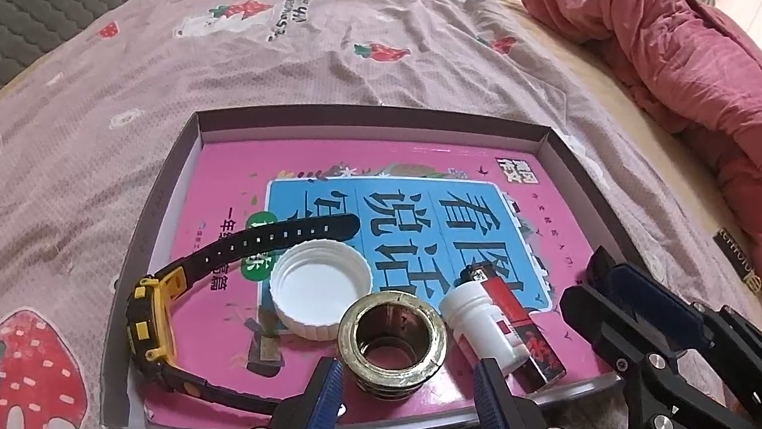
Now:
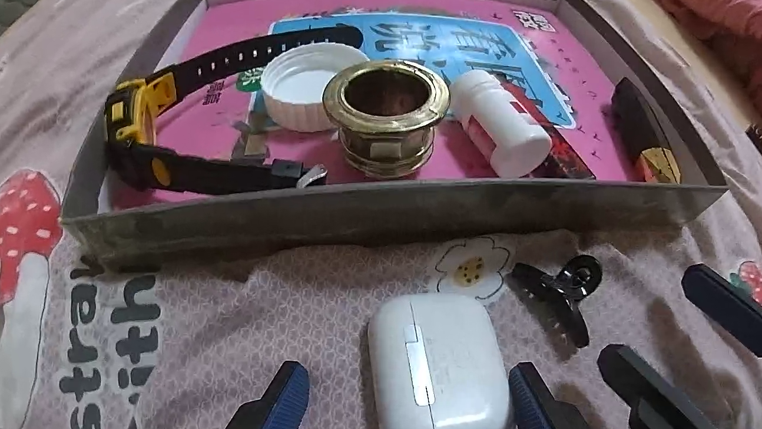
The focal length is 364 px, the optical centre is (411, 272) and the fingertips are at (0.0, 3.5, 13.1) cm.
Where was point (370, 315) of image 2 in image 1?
out of view
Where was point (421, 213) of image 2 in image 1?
out of view
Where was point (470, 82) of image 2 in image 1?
[462, 298]
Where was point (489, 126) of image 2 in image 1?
[477, 347]
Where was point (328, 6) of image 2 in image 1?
[322, 163]
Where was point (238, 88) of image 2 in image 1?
[244, 274]
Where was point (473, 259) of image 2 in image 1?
out of view
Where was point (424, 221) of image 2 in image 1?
out of view
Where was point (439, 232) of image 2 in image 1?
out of view
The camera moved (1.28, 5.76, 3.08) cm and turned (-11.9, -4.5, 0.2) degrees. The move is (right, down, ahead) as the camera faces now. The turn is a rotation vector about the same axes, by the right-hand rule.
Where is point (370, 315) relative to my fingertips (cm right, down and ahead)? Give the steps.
In image 1: out of view, so can't triangulate
Depth by eye ≈ 12.7 cm
Right of the camera = (x - centre x) · depth / focal length = (370 - 411) · 12.7 / 364 = -1.4 cm
Down from the camera = (y - centre y) · depth / focal length = (315 - 272) · 12.7 / 364 = 1.5 cm
From the fingertips = (right, down, depth) - fingertips = (-1.4, 1.5, 12.7) - (0.0, 3.5, 13.1) = (-1.4, -2.0, -0.4) cm
Would the fingertips close on that exact spot? no
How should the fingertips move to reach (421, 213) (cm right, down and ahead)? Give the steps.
In image 1: out of view, so can't triangulate
Depth by eye ≈ 11.8 cm
Right of the camera = (x - centre x) · depth / focal length = (421 - 411) · 11.8 / 364 = 0.3 cm
Down from the camera = (y - centre y) · depth / focal length = (213 - 272) · 11.8 / 364 = -1.9 cm
From the fingertips = (right, down, depth) - fingertips = (0.3, -1.9, 11.8) - (0.0, 3.5, 13.1) = (0.3, -5.4, -1.3) cm
Would the fingertips close on that exact spot? no
